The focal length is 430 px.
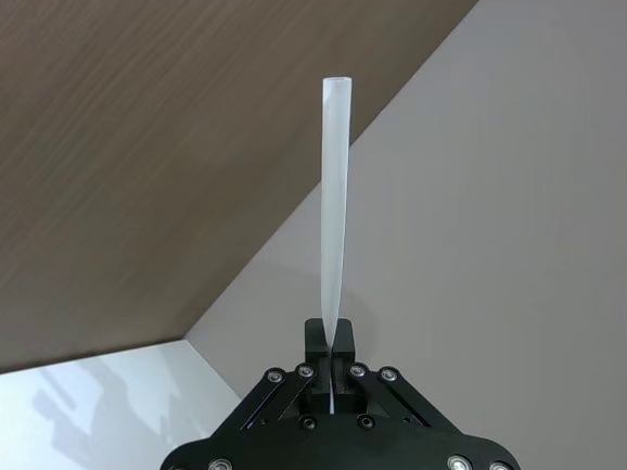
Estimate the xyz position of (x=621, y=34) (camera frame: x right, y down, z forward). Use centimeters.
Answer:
(45.8, -29.9, 63.5)

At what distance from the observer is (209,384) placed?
695 millimetres

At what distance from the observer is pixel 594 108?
63.4 centimetres

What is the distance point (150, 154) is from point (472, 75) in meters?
0.543

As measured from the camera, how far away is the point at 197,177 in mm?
437

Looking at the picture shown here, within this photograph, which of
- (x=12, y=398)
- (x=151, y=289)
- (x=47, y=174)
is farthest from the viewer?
(x=151, y=289)

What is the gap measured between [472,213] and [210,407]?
499mm

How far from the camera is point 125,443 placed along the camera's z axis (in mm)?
449

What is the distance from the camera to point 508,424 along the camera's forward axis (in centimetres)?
62.5

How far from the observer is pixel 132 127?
0.319 meters

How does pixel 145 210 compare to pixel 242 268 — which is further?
pixel 242 268

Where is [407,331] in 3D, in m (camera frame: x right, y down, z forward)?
(0.149, 0.153, 0.677)

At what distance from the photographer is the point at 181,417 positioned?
565 mm

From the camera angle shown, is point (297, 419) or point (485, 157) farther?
point (485, 157)

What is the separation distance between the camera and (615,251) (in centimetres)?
61.0

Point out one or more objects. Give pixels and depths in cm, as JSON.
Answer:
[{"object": "straw", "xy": [333, 214], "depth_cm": 14.7}]

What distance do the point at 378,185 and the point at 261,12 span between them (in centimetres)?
40.2

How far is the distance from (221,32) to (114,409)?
416mm
